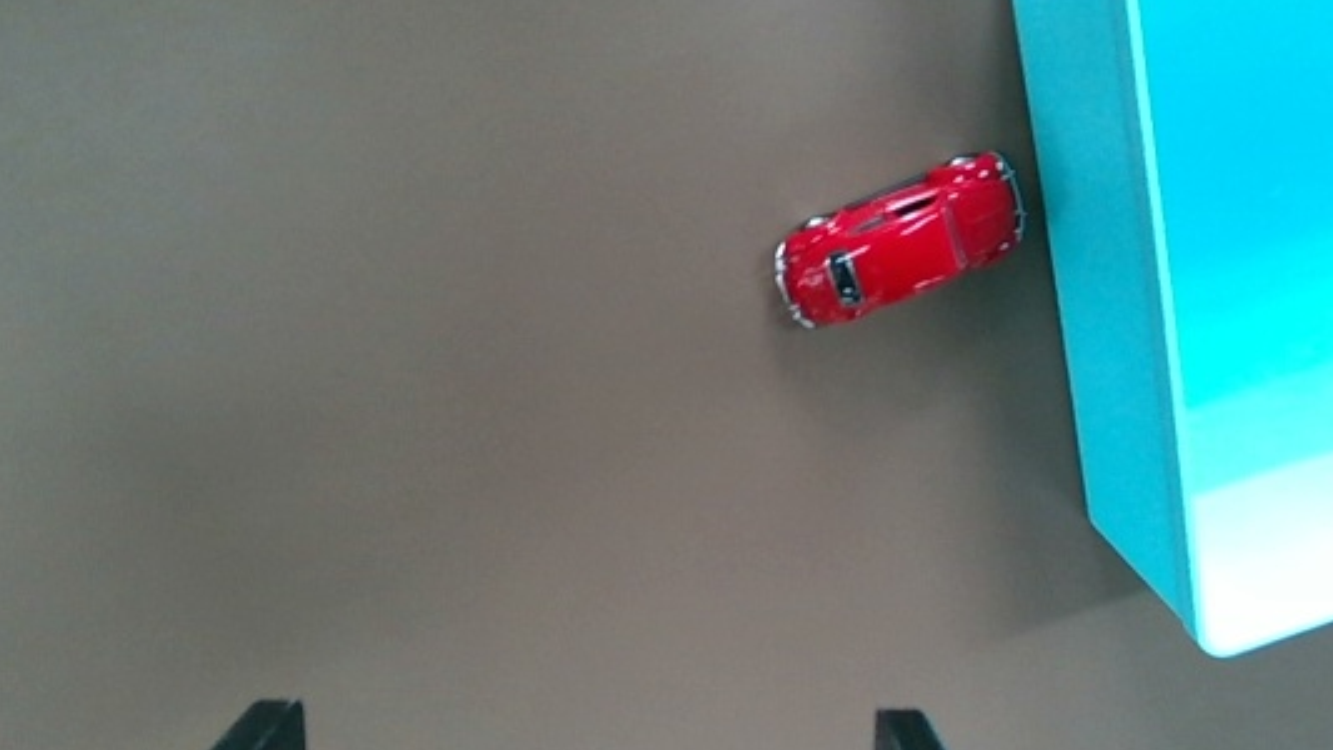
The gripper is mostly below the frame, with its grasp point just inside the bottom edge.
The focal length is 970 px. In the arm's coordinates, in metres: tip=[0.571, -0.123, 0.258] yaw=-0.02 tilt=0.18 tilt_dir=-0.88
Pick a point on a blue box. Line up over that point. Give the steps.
Blue box: at (1076, 296)
Where the gripper would land: (558, 361)
Error right in the picture ≈ 0.224 m
Error up in the picture ≈ 0.026 m
Picture right, in the arm's axes = (cos(yaw), sin(yaw)) = (cos(-0.02), sin(-0.02)) = (1.000, -0.020)
Picture up, in the arm's axes = (-sin(yaw), cos(yaw)) = (0.020, 1.000)
Move = error right × picture right + error up × picture up = 0.224 × (1.000, -0.020) + 0.026 × (0.020, 1.000) = (0.225, 0.022) m
New position = tip + move = (0.571, -0.123) + (0.225, 0.022) = (0.796, -0.101) m
Distance to move = √(0.225² + 0.022²) = 0.226 m
Lined up already (within 0.02 m)? 0.226 ≥ 0.02, so no
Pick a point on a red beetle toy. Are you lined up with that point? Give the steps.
Red beetle toy: at (901, 238)
Where the gripper would land: (558, 361)
Error right in the picture ≈ 0.143 m
Error up in the picture ≈ 0.053 m
Picture right, in the arm's axes = (cos(yaw), sin(yaw)) = (cos(-0.02), sin(-0.02)) = (1.000, -0.020)
Picture up, in the arm's axes = (-sin(yaw), cos(yaw)) = (0.020, 1.000)
Move = error right × picture right + error up × picture up = 0.143 × (1.000, -0.020) + 0.053 × (0.020, 1.000) = (0.144, 0.050) m
New position = tip + move = (0.571, -0.123) + (0.144, 0.050) = (0.715, -0.073) m
Distance to move = √(0.144² + 0.050²) = 0.152 m
Lined up (within 0.02 m)? 0.152 ≥ 0.02, so no
